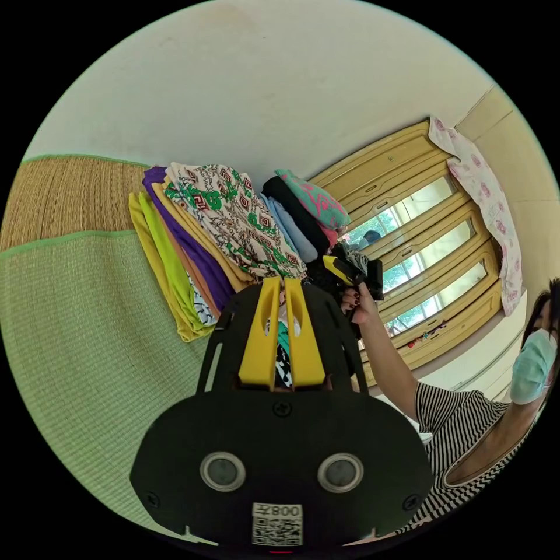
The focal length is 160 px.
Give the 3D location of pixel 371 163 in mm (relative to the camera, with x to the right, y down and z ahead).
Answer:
(754, -1038, 1045)

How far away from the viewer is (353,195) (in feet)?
3.842

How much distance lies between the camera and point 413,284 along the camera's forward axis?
1191 mm

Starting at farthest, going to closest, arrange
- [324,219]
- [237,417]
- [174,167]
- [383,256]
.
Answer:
[383,256], [324,219], [174,167], [237,417]

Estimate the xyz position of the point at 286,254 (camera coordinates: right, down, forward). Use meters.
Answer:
(0.013, -0.111, 0.588)

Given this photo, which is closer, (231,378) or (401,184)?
(231,378)

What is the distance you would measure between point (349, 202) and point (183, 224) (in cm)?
130.5

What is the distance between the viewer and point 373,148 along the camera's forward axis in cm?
100.4

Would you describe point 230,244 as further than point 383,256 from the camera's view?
No

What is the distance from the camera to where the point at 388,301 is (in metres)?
1.303

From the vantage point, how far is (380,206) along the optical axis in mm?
1111

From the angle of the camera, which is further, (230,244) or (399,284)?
(399,284)

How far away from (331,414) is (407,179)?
166.3 cm

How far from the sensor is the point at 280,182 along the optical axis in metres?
0.788

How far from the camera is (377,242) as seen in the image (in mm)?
1229

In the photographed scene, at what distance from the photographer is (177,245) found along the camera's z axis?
31.7cm

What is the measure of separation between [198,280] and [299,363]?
0.315 meters

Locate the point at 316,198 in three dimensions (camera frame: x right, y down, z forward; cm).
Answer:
(17.4, -44.3, 76.5)

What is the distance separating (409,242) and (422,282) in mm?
375

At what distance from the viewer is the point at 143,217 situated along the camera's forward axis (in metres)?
0.338

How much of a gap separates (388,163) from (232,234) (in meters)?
1.522

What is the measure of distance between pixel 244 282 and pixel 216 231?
4.53 inches

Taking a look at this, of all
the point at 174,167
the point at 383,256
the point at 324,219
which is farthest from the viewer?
the point at 383,256
